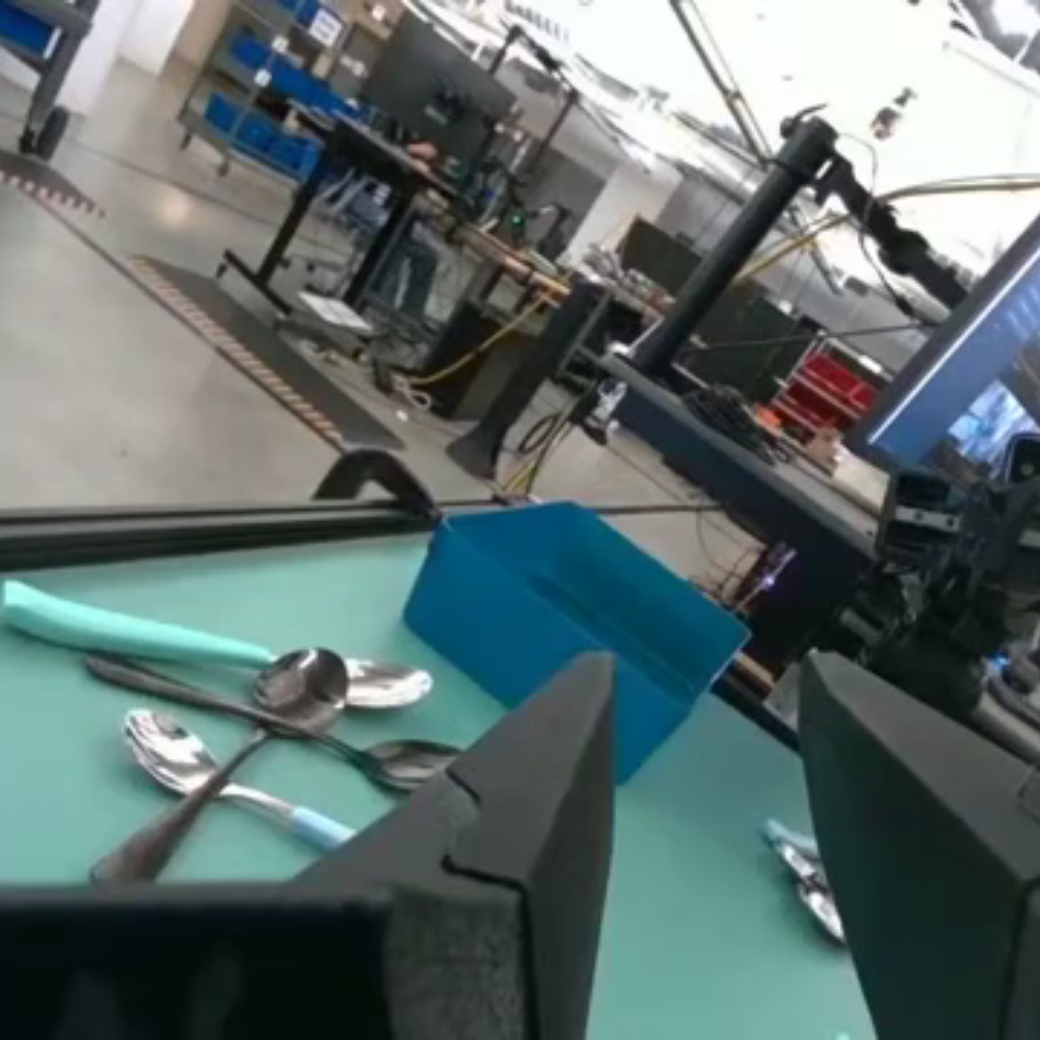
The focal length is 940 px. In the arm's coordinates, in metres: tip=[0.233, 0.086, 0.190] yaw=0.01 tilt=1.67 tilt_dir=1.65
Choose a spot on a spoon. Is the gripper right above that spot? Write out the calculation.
Spoon: at (397, 764)
Spot straight below the gripper: below the picture
Offset right in the picture ~ -0.012 m
Offset up in the picture ~ 0.287 m
Picture right, in the arm's axes = (cos(yaw), sin(yaw)) = (cos(0.01), sin(0.01)) = (1.000, 0.010)
Picture up, in the arm's axes = (-sin(yaw), cos(yaw)) = (-0.010, 1.000)
Move = offset right * picture right + offset up * picture up = -0.012 * (1.000, 0.010) + 0.287 * (-0.010, 1.000) = (-0.015, 0.287) m
Goal = tip + move = (0.233, 0.086) + (-0.015, 0.287) = (0.218, 0.373) m
Distance to move = sqrt((-0.015)**2 + 0.287**2) = 0.287 m
Lined up (within 0.02 m)? 0.287 >= 0.02, so no
